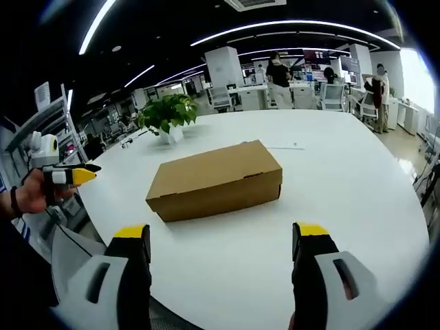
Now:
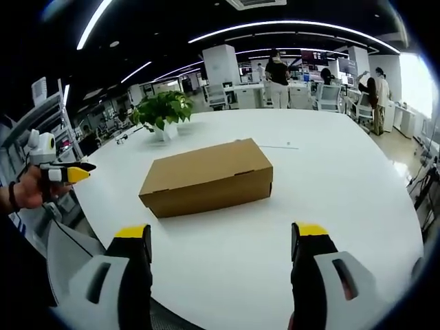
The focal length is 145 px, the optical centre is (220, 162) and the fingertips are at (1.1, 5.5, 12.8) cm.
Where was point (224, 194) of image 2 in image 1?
[232, 197]
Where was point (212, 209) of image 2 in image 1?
[219, 212]
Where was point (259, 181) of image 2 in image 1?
[268, 183]
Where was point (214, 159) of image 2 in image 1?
[221, 161]
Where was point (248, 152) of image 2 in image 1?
[256, 154]
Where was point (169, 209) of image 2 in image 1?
[176, 213]
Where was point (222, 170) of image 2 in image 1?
[230, 172]
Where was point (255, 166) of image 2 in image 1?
[263, 168]
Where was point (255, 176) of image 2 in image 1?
[263, 178]
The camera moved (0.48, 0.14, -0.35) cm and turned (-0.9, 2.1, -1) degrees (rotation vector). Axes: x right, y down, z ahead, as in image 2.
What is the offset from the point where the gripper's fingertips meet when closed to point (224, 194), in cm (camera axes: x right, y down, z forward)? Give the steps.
Same point in image 1: (232, 197)
Lens distortion: small
Without the rotation = (232, 197) rotated by (0.9, -2.1, 1) degrees = (226, 195)
Disparity in x = 226 − 224 = 2 px, too small to triangulate
Depth ≈ 30.3 cm
Right of the camera = (x − centre x) × depth ÷ focal length = (224 − 220) × 30.3 ÷ 145 = 0.8 cm
Down from the camera = (y − centre y) × depth ÷ focal length = (194 − 162) × 30.3 ÷ 145 = 6.7 cm
Offset = (right, down, depth) − fingertips = (0.8, 6.7, 30.3) − (1.1, 5.5, 12.8) = (-0.3, 1.2, 17.5) cm
Is that point where the fingertips would close? no
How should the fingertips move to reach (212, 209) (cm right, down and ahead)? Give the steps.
Same point in image 1: (219, 212)
Lens distortion: small
Without the rotation = (219, 212) rotated by (0.9, -2.1, 1) degrees = (213, 209)
Disparity in x = 213 − 212 = 1 px, too small to triangulate
Depth ≈ 32.7 cm
Right of the camera ≈ -2.0 cm
Down from the camera ≈ 10.9 cm
Offset = (right, down, depth) − fingertips = (-2.0, 10.9, 32.7) − (1.1, 5.5, 12.8) = (-3.1, 5.4, 19.9) cm
Is that point where the fingertips would close? no
